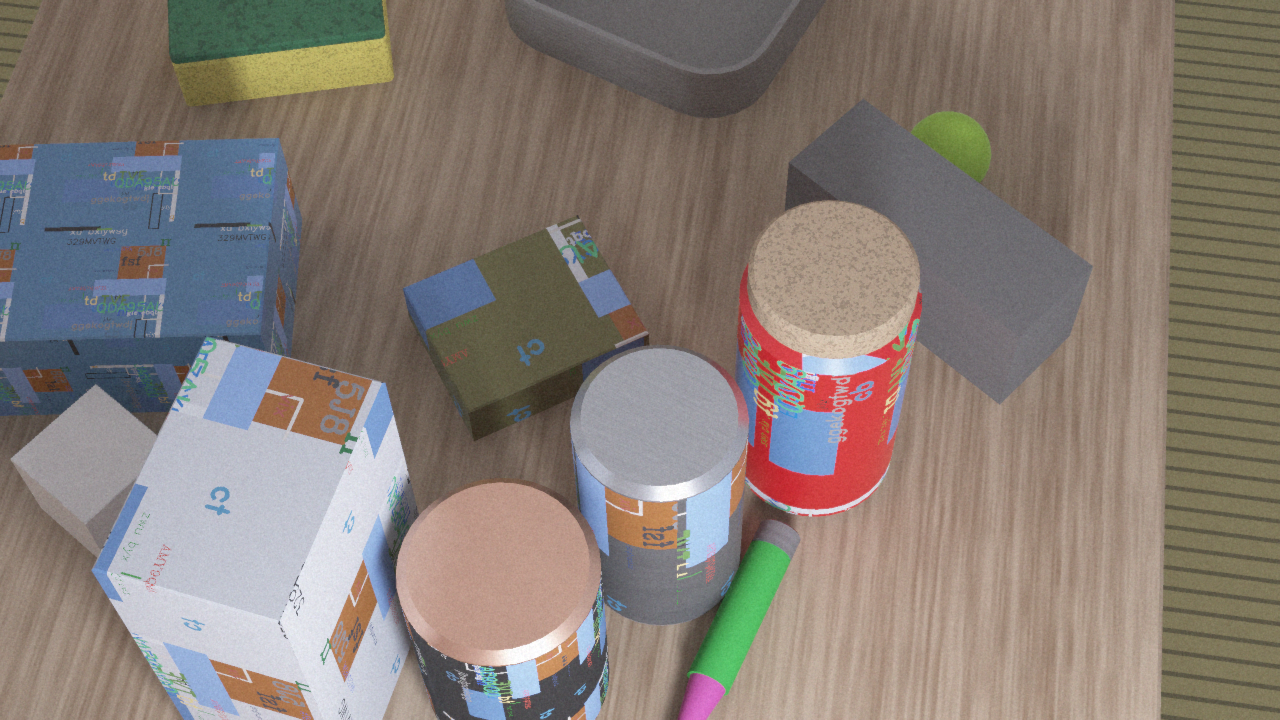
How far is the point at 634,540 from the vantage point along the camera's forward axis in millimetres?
727

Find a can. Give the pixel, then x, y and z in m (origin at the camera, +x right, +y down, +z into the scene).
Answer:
[662,479], at (0.008, 0.043, 0.696)

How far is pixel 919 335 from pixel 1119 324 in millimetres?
91

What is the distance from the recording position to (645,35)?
956 mm

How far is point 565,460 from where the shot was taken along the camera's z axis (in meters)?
0.838

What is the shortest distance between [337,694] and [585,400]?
0.460 feet

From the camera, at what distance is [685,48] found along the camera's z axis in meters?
0.951

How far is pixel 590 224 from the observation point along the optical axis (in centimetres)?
90.2

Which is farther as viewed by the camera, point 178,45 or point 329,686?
point 178,45

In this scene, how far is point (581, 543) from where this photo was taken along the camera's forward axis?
697 mm

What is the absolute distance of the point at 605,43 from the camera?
0.921 m

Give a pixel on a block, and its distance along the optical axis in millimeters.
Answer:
(961,245), 824 millimeters

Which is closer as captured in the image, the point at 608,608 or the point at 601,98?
the point at 608,608

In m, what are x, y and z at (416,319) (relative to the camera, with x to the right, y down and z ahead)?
(-0.099, -0.018, 0.854)

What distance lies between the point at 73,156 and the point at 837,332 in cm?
36.0

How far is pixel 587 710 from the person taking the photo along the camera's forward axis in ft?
2.477

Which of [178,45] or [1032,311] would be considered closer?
[1032,311]

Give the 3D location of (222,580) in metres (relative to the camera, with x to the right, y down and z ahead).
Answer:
(-0.136, 0.072, 0.629)

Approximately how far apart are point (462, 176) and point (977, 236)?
248 mm
